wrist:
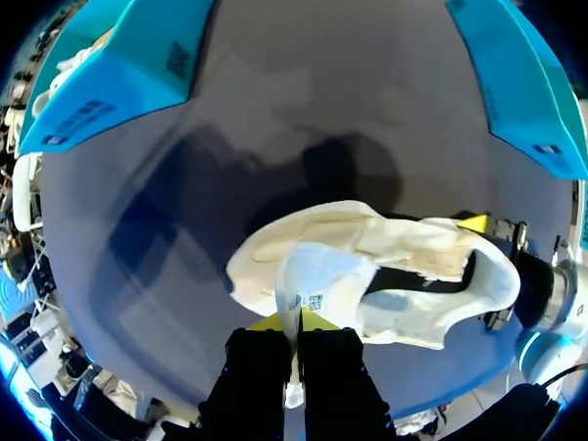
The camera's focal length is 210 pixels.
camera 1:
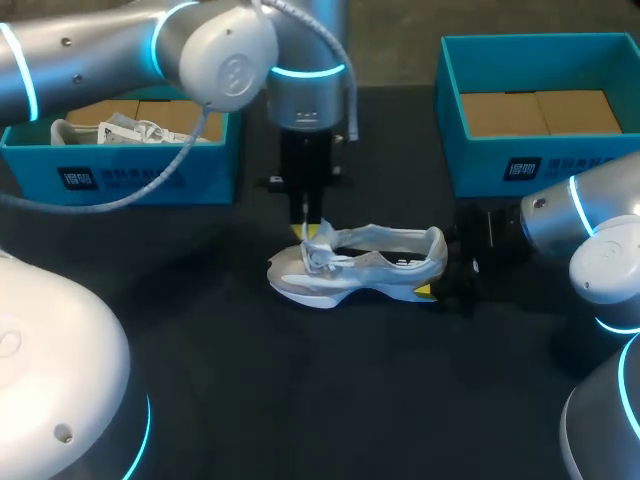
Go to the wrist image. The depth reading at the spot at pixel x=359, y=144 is 20 cm.
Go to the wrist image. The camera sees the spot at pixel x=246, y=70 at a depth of 18 cm.
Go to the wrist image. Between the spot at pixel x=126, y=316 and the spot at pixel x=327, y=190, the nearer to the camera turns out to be the spot at pixel x=327, y=190.
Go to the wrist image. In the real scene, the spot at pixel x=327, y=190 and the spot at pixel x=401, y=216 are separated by 9 cm, point to point.
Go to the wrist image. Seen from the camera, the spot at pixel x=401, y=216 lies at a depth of 21 cm.
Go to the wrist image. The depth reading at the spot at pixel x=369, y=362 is 24 cm.
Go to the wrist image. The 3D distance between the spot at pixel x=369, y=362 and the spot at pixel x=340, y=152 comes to 29 cm.
